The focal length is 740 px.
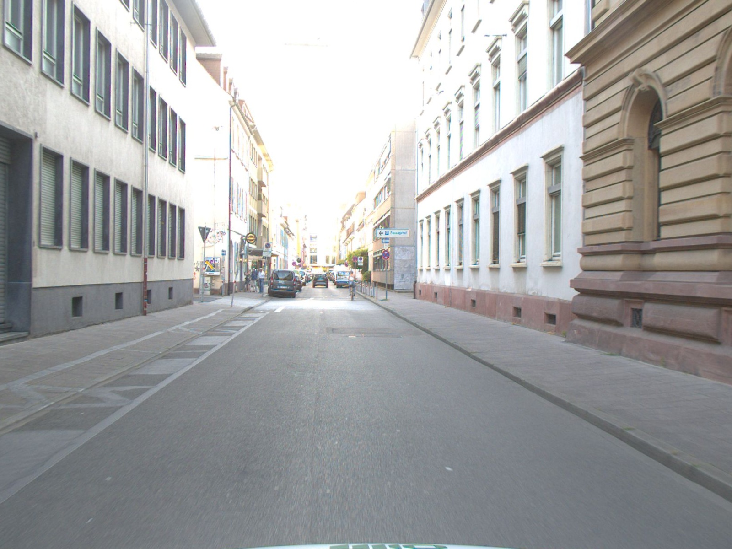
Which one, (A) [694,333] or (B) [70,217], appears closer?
(A) [694,333]

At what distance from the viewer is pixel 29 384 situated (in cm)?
1030

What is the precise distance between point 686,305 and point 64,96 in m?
13.4

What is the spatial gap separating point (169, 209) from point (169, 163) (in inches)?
64.9

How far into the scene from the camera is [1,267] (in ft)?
46.3

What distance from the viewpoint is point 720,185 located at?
10.6 m

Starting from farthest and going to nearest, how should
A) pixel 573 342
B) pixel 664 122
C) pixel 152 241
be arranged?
1. pixel 152 241
2. pixel 573 342
3. pixel 664 122

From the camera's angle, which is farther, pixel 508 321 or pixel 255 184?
pixel 255 184

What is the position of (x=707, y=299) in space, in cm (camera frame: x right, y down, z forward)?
(487, 34, 1064)

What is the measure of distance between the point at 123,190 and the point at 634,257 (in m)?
14.8

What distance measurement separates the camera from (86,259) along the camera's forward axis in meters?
18.1

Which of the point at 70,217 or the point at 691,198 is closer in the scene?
the point at 691,198

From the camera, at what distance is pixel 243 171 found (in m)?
53.6

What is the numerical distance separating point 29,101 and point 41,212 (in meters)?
2.15

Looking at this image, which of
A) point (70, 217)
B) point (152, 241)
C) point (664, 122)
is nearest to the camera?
point (664, 122)

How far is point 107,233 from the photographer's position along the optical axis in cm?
2005

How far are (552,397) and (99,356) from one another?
27.6ft

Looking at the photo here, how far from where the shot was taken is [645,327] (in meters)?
12.7

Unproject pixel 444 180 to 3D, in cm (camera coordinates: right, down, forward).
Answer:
(364, -415, 3447)

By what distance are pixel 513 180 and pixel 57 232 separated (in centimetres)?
1290

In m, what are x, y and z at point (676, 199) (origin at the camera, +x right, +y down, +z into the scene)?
(4.94, -1.14, 11.85)

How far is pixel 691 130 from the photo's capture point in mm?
11267

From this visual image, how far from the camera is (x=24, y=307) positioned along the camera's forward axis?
14.6 m
